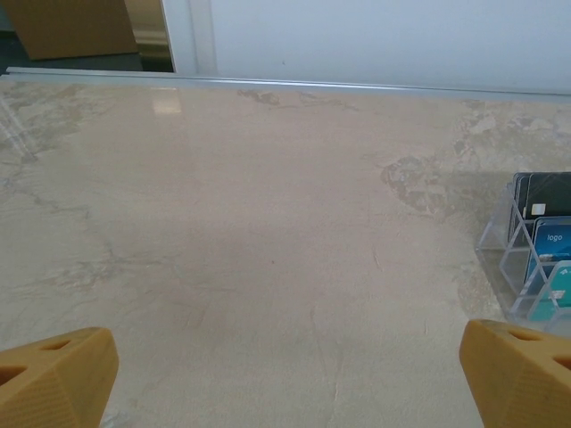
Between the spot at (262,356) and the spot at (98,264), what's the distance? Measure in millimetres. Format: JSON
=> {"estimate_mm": 153}
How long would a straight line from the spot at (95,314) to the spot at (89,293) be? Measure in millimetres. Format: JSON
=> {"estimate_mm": 19}
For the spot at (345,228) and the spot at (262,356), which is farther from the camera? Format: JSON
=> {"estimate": "spot at (345,228)"}
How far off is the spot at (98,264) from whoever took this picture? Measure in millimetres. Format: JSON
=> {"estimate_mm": 282}
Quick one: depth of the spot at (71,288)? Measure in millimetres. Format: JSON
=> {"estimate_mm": 268}
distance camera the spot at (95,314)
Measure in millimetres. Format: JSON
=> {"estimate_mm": 257}
